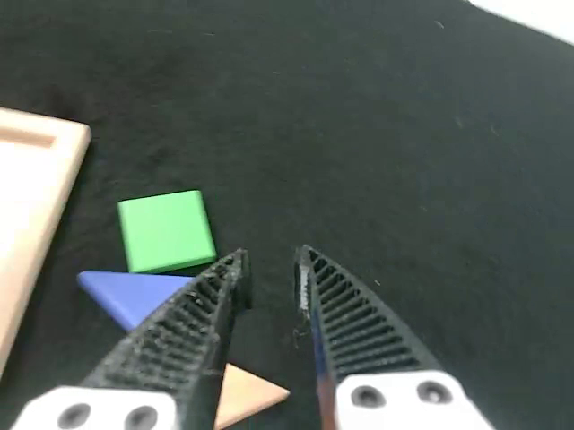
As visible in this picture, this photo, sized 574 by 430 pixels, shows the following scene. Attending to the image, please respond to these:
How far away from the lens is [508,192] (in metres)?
0.259

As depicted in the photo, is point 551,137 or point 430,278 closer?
point 430,278

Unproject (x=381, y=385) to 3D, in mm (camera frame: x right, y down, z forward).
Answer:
(19, 34, 79)

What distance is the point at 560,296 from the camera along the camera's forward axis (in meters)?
0.227

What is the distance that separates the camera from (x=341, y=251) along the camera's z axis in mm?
208

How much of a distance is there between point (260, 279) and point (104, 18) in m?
0.192

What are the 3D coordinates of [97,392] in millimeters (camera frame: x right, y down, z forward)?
(-35, 35, 78)

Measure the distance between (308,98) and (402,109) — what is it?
66mm

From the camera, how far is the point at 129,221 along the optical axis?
181mm

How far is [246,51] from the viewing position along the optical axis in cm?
26.8

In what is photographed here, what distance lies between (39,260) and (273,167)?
119mm

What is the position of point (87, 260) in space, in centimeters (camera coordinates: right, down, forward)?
(-8.4, 2.2, 17.7)

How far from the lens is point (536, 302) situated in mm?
221

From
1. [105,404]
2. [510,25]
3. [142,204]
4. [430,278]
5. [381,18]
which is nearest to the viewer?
[105,404]

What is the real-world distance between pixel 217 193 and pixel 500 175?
18.5cm

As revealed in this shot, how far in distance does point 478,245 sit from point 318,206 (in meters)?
0.095

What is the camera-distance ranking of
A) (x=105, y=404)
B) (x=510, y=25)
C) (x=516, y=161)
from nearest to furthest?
(x=105, y=404) → (x=516, y=161) → (x=510, y=25)

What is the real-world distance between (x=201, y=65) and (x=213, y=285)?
0.584 feet

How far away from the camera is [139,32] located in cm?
25.4

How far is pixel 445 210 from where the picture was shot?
0.785 feet

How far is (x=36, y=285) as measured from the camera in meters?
0.167

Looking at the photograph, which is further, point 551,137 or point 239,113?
point 551,137

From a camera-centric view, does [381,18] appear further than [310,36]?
Yes
